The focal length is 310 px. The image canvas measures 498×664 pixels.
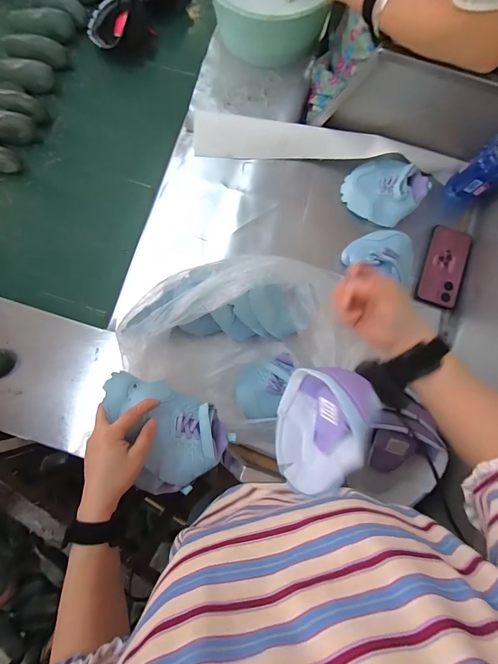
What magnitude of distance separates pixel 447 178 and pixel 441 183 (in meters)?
0.013

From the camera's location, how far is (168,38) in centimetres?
75.3

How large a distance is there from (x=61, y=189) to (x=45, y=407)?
0.488 m

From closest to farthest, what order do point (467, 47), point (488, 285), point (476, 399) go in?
point (476, 399), point (467, 47), point (488, 285)

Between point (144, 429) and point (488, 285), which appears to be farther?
point (488, 285)

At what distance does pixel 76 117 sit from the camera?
71.6 cm

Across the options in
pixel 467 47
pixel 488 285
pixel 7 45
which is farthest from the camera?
pixel 7 45

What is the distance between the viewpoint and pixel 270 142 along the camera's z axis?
26.55 inches

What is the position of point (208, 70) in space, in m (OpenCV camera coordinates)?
(-0.097, -0.606, 0.741)

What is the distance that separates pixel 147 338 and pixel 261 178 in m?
0.436

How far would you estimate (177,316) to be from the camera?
1.545ft

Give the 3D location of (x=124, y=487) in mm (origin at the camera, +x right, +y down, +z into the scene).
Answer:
(-147, 184, 353)

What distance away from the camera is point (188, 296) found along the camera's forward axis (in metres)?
0.474

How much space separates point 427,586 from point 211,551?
0.150 m

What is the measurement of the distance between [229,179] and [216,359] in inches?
15.56

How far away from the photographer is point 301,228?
0.665m

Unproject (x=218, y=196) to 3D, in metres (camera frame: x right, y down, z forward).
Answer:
(-0.069, -0.292, 0.680)

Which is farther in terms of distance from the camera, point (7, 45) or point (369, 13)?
point (7, 45)

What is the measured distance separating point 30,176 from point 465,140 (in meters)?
0.924

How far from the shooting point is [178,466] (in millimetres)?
417

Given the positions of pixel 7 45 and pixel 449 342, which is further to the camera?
pixel 7 45

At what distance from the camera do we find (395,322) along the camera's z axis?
15.03 inches

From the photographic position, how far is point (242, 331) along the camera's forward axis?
0.563 meters
